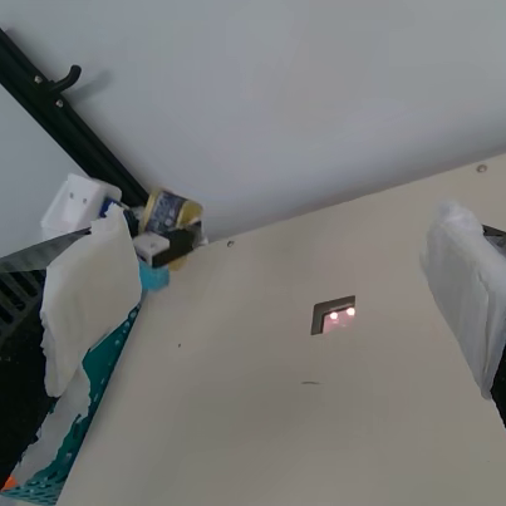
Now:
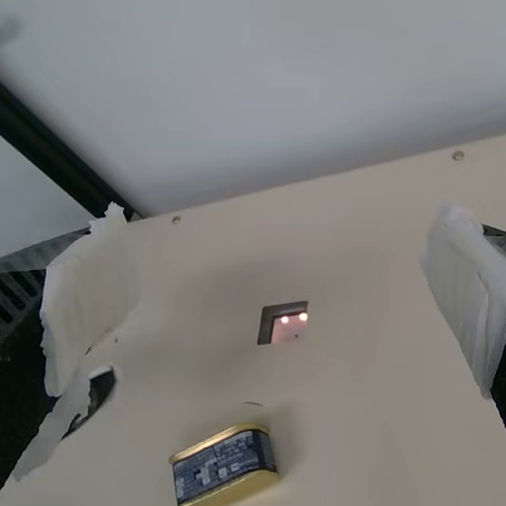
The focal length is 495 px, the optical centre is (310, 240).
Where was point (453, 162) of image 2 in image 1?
[478, 175]
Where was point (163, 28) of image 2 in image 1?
[228, 73]
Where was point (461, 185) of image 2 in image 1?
[486, 192]
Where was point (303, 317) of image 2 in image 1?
[350, 311]
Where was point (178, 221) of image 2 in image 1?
[232, 244]
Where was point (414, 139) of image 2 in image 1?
[442, 162]
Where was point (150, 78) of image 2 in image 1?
[213, 117]
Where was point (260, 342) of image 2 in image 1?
[313, 332]
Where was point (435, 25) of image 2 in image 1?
[455, 60]
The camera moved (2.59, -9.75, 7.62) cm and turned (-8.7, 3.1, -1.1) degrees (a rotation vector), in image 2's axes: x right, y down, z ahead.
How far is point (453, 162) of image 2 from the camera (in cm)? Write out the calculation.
Same point in image 1: (478, 175)
Lens distortion: small
Without the rotation = (478, 175) rotated by (8.7, -3.1, 1.1) degrees = (455, 101)
Shift in y = 101 - 162 = -61 px
Pixels from centre = 101 - 240 = -139 px
Depth = (focal length · move down - pixels from centre · move ahead) / shift = (495 · (-9.75) - (-139) · 7.62) / (-61) = (-4826.25 - (-1059.18)) / (-61) = -3767.07 / (-61) = 61.8 cm
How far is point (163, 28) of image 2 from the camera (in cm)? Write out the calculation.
Same point in image 1: (228, 73)
Lens distortion: small
Without the rotation = (228, 73) rotated by (8.7, -3.1, 1.1) degrees = (198, -20)
Shift in y = -20 - 28 = -48 px
Pixels from centre = -20 - 240 = -260 px
Depth = (focal length · move down - pixels from centre · move ahead) / shift = (495 · (-9.75) - (-260) · 7.62) / (-48) = (-4826.25 - (-1981.2)) / (-48) = -2845.05 / (-48) = 59.3 cm
